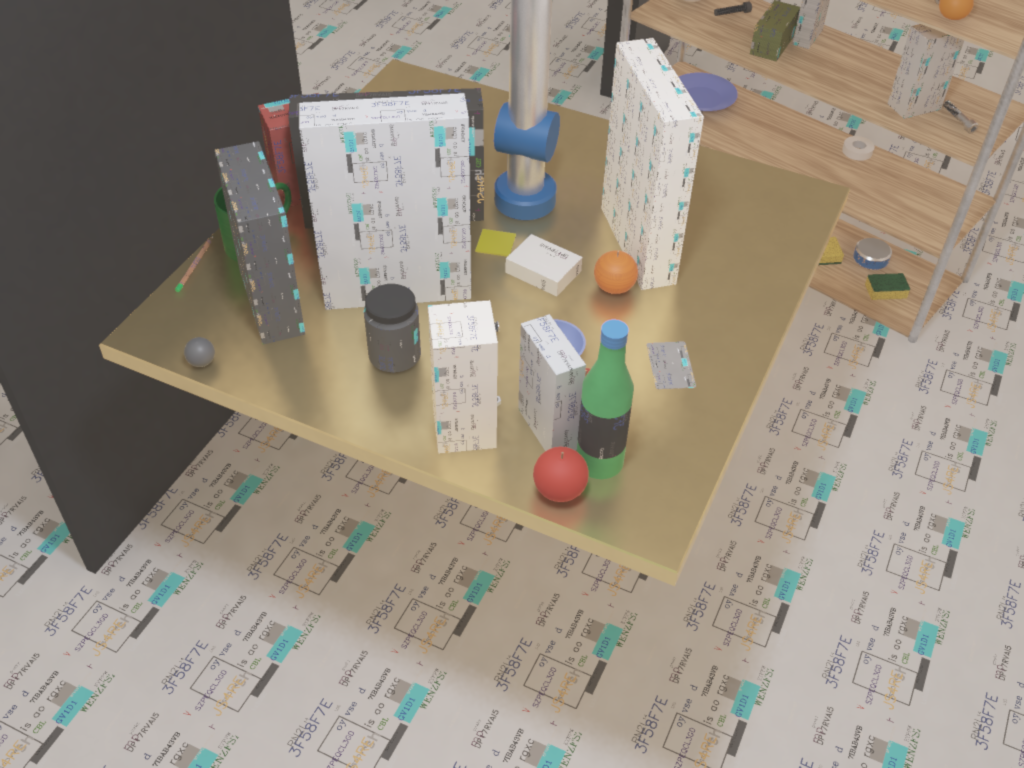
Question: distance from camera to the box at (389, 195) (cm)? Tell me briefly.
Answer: Approximately 147 cm.

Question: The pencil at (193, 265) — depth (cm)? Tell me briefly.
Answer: Somewhere near 165 cm.

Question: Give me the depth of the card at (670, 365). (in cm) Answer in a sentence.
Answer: Its depth is about 154 cm.

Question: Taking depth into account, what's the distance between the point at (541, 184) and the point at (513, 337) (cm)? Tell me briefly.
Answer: About 29 cm apart.

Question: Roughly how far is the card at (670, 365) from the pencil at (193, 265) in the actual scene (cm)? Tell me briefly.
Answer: Roughly 70 cm in a straight line.

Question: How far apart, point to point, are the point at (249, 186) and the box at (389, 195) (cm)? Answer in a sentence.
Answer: My estimate is 18 cm.

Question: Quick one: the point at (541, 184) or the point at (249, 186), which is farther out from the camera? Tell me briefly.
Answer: Farther: the point at (541, 184)

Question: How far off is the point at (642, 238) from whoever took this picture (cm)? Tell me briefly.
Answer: Depth: 160 cm.

